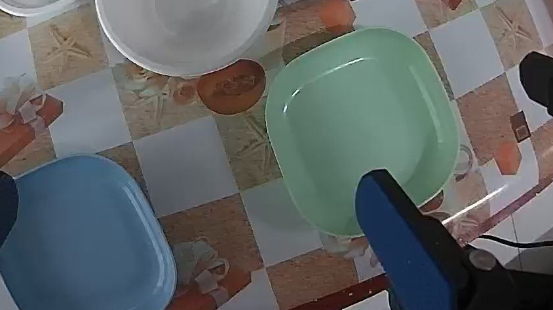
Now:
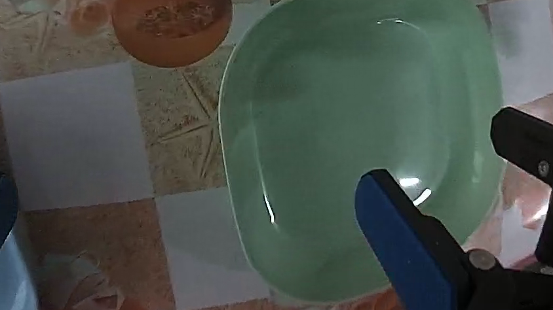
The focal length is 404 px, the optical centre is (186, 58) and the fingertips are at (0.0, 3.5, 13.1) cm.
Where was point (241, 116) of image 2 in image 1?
[282, 134]
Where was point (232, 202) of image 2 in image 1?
[288, 186]
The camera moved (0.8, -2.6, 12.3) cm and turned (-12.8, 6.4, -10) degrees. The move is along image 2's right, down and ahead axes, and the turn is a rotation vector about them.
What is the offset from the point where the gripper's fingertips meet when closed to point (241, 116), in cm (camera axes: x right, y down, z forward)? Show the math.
Same point in image 1: (282, 134)
Lens distortion: small
With the camera's turn undone = (282, 134) rotated by (12.8, -6.4, 10) degrees = (228, 54)
Parallax in y = 54 − 116 = -62 px
Pixels from centre = 54 − 58 = -4 px
Depth = (focal length × move down − pixels from centre × move ahead) ÷ parallax = (404 × (-2.6) − (-4) × 12.3) ÷ (-62) = (-1050.4 − (-49.2)) ÷ (-62) = -1001.2 ÷ (-62) = 16.1 cm
Right of the camera = (x − centre x) × depth ÷ focal length = (241 − 186) × 16.1 ÷ 404 = 2.2 cm
Down from the camera = (y − centre y) × depth ÷ focal length = (116 − 58) × 16.1 ÷ 404 = 2.3 cm
Offset = (right, down, depth) − fingertips = (2.2, 2.3, 16.1) − (0.0, 3.5, 13.1) = (2.2, -1.2, 3.0) cm
If I closed now, would that point be between the fingertips? no
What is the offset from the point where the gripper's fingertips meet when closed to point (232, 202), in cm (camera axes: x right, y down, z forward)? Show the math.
Same point in image 1: (288, 186)
Lens distortion: small
With the camera's turn undone = (288, 186) rotated by (12.8, -6.4, 10) degrees = (223, 101)
Parallax in y = 101 − 202 = -101 px
Pixels from centre = 101 − 58 = 43 px
Depth = (focal length × move down − pixels from centre × move ahead) ÷ parallax = (404 × (-2.6) − 43 × 12.3) ÷ (-101) = (-1050.4 − 528.9) ÷ (-101) = -1579.3 ÷ (-101) = 15.6 cm
Right of the camera ≈ 1.9 cm
Down from the camera ≈ 5.8 cm
Offset = (right, down, depth) − fingertips = (1.9, 5.8, 15.6) − (0.0, 3.5, 13.1) = (1.9, 2.3, 2.5) cm
If I closed now, would that point be between the fingertips? no
